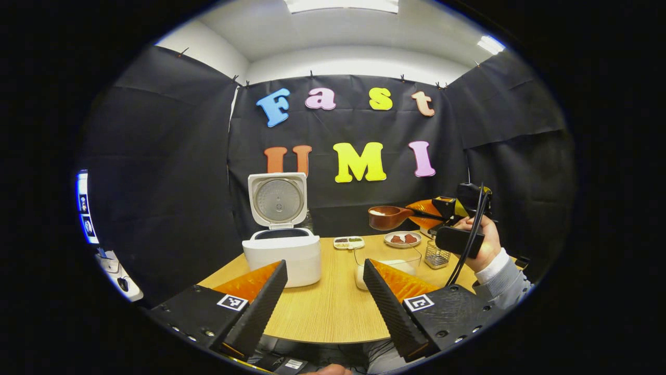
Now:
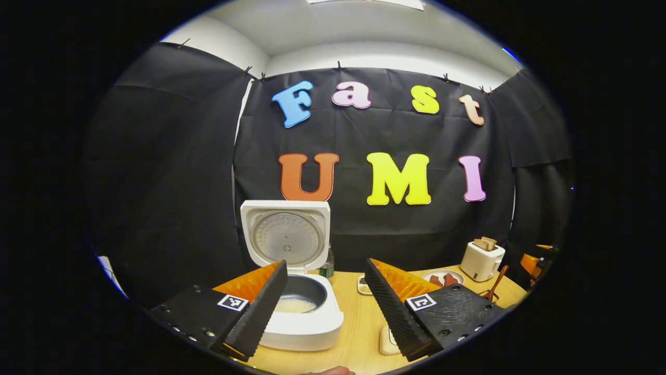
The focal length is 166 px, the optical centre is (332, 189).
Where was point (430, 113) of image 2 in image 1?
[384, 109]
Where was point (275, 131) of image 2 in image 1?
[260, 130]
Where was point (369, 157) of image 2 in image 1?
[335, 147]
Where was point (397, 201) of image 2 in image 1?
[359, 178]
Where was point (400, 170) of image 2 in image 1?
[360, 155]
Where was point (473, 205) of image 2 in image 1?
[425, 180]
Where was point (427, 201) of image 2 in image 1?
[383, 177]
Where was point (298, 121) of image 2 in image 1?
[279, 121]
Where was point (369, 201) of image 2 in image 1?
[337, 179]
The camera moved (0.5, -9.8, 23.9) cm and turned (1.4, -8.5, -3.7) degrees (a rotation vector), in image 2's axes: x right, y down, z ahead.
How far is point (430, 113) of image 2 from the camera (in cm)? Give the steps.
In image 1: (384, 109)
Lens distortion: too large to triangulate
Estimated depth ≈ 73.6 cm
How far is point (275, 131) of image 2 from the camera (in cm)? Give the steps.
In image 1: (260, 130)
Lens distortion: too large to triangulate
Estimated depth ≈ 83.4 cm
